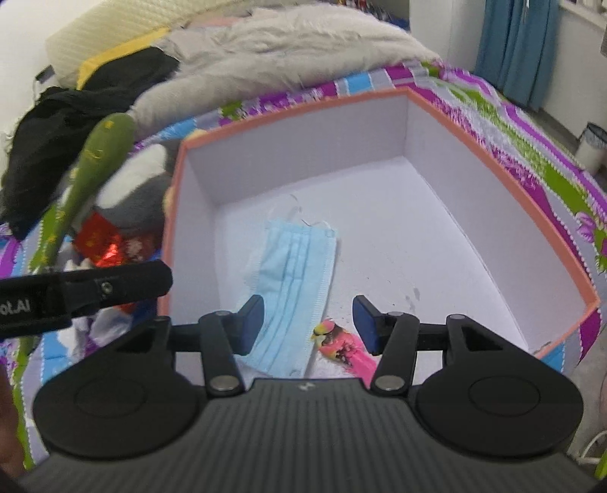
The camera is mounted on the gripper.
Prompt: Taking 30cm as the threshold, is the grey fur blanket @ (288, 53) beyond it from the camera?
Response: Yes

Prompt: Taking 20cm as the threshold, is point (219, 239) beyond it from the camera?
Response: Yes

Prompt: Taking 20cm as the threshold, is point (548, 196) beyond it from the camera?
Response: Yes

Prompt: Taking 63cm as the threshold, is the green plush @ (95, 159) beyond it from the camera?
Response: No

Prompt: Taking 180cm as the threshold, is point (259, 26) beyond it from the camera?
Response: No

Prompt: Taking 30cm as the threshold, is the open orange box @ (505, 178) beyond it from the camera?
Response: No

